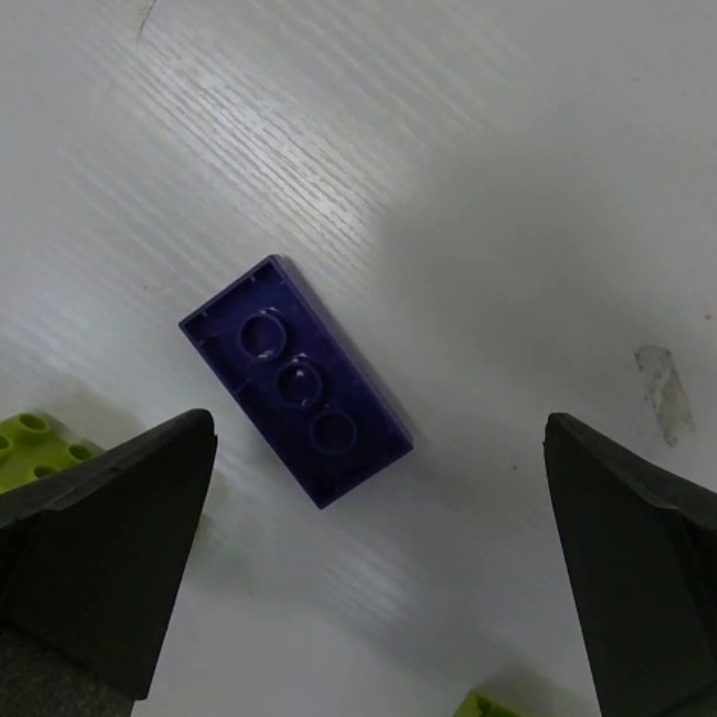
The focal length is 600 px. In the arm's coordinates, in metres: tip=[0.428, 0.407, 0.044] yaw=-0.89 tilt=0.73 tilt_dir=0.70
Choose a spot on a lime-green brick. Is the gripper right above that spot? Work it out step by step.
Lime-green brick: at (15, 451)
Spot straight below the gripper: (380, 409)
Error right in the picture ≈ -0.097 m
Error up in the picture ≈ -0.010 m
Picture right, in the arm's axes = (cos(yaw), sin(yaw)) = (cos(-0.89), sin(-0.89)) = (0.629, -0.777)
Picture up, in the arm's axes = (-sin(yaw), cos(yaw)) = (0.777, 0.629)
Move = error right × picture right + error up × picture up = -0.097 × (0.629, -0.777) + (-0.010) × (0.777, 0.629) = (-0.069, 0.069) m
Goal = tip + move = (0.428, 0.407) + (-0.069, 0.069) = (0.359, 0.476) m
Length of the move = √((-0.069)² + 0.069²) = 0.098 m
Lined up (within 0.02 m)? 0.098 ≥ 0.02, so no
